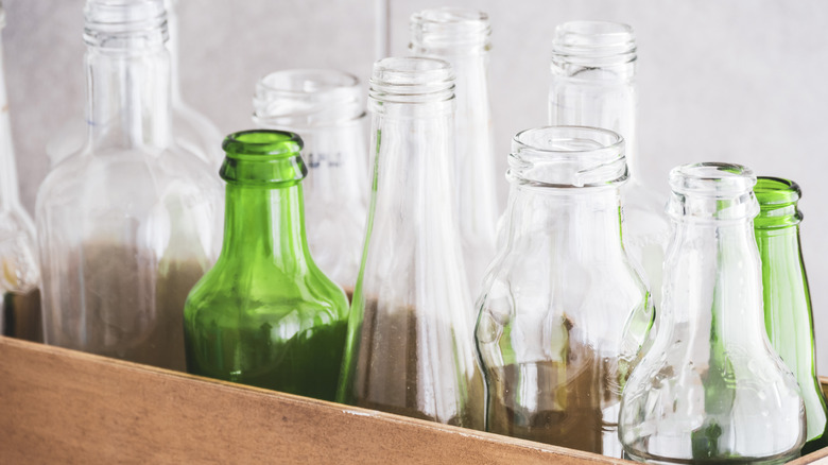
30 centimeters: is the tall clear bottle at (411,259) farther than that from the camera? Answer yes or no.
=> Yes
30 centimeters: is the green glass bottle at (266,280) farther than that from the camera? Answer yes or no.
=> Yes
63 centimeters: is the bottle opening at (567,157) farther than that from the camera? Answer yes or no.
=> No
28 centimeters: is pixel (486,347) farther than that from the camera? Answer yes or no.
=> Yes
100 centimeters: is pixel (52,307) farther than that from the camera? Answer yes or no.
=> No
